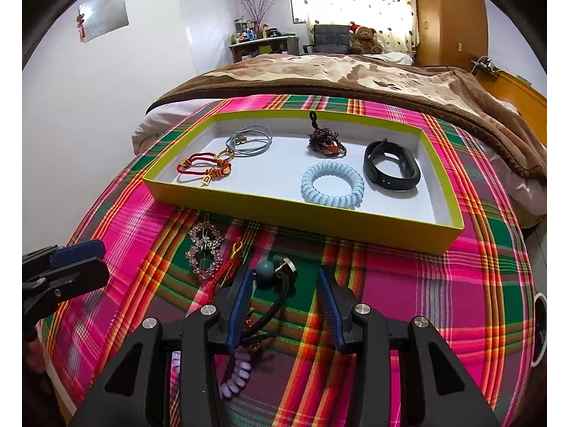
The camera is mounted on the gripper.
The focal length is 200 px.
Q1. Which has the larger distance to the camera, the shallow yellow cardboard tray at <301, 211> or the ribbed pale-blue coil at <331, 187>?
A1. ribbed pale-blue coil

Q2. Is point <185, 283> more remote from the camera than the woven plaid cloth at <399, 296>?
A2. yes

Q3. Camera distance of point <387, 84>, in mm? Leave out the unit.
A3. 625

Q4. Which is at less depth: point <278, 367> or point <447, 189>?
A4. point <278, 367>

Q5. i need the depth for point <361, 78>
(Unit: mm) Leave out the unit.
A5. 700

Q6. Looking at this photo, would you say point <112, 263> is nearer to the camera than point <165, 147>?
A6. yes

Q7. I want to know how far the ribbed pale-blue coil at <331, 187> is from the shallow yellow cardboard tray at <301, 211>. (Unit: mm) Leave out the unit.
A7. 56

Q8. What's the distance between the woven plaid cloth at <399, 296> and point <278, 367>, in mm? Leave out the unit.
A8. 85

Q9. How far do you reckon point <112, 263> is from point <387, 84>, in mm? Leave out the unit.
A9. 988

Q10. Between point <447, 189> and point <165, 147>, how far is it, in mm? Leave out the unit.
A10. 369

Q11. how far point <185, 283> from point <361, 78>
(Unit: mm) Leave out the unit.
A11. 993

